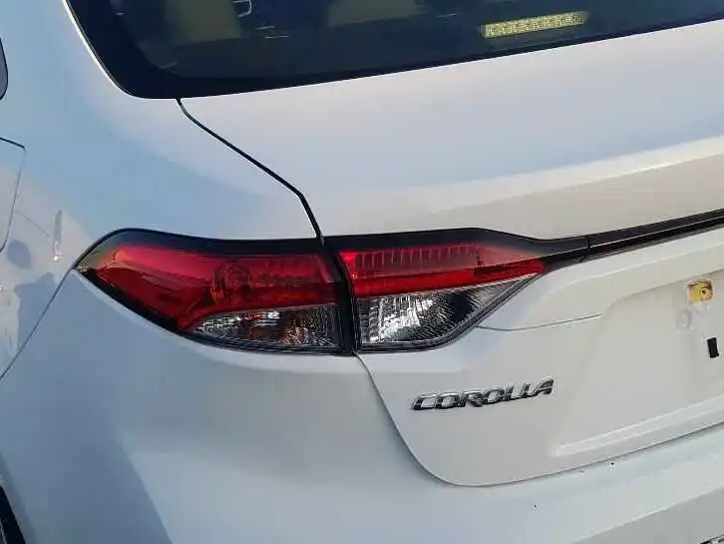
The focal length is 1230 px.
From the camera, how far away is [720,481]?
5.95 ft

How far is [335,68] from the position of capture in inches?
79.9

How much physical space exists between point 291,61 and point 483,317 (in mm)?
645

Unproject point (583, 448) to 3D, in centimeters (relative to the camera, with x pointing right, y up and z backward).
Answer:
(32, -25, -174)

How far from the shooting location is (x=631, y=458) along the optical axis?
1.78 meters

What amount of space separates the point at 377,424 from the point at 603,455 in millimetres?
355

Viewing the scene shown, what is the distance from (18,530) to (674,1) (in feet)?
5.08

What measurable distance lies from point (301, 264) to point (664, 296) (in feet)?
1.78

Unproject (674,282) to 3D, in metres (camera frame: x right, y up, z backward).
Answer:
(0.44, -0.02, -1.74)

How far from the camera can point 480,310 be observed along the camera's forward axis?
162cm

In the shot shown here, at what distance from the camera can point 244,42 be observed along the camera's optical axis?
2.10 metres

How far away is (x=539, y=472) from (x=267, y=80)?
29.7 inches

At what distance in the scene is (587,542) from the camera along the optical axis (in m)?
1.71

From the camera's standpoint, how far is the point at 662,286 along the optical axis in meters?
1.73

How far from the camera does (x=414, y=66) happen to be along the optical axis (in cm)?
204

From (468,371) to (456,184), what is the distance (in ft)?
0.81

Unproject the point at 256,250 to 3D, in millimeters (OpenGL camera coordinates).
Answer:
(-136, 28, -1598)

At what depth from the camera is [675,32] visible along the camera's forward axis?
2.20m
